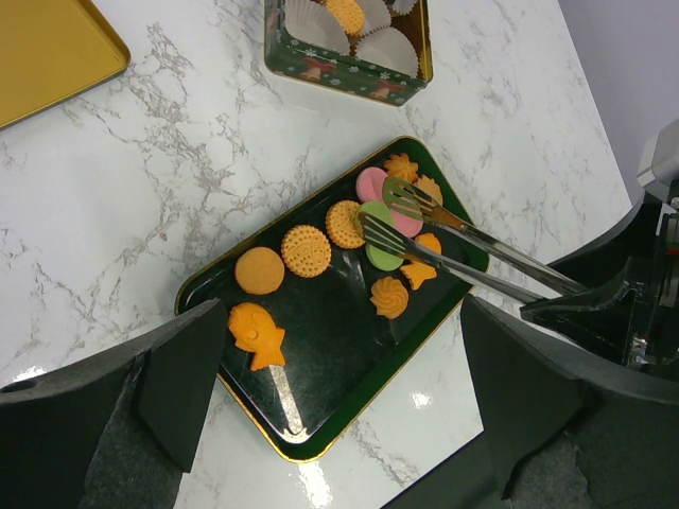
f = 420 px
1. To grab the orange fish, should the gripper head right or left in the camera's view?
Left
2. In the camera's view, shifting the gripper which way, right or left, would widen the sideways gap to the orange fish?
Right
